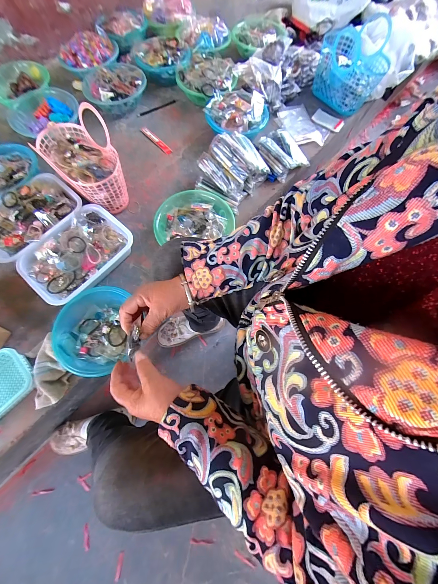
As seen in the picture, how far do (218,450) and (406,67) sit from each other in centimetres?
146.8

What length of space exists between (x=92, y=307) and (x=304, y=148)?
3.111 feet

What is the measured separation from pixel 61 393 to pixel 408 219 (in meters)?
0.747

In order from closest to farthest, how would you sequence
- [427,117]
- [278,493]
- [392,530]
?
[392,530] < [427,117] < [278,493]

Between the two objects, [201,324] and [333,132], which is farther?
[333,132]

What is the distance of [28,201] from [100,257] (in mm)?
282

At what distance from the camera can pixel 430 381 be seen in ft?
0.342

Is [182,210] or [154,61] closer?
[182,210]

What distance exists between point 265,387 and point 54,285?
65.4 centimetres

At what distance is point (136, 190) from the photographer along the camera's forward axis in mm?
822

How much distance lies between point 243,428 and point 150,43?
1.481 metres

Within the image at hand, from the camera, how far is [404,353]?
0.111 meters

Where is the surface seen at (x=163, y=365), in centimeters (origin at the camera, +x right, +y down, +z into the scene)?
(-19.6, 25.7, 81.4)

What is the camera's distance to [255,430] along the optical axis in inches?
12.02

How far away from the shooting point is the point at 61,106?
911 millimetres

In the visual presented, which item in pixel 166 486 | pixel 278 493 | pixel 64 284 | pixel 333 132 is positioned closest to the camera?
pixel 278 493

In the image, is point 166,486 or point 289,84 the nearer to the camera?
point 166,486

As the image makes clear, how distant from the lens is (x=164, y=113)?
38.25 inches

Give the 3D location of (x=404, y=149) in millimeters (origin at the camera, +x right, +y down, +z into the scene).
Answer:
(142, -109, 177)

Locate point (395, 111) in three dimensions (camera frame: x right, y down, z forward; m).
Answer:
(0.990, -1.010, 1.301)

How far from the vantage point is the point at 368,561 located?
13.7 centimetres

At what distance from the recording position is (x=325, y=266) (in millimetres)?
165

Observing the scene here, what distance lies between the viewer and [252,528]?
23.9 centimetres
